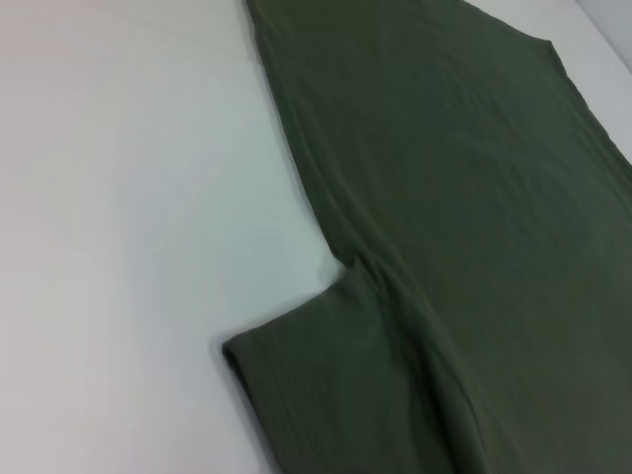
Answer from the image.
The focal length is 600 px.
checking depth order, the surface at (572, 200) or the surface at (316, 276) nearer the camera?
The surface at (316, 276).
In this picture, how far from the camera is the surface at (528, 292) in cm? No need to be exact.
41 cm.
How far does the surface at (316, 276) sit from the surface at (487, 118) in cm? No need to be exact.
32 cm.
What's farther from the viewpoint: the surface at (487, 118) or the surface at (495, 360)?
The surface at (487, 118).
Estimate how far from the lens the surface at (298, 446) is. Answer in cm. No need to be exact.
24 cm.
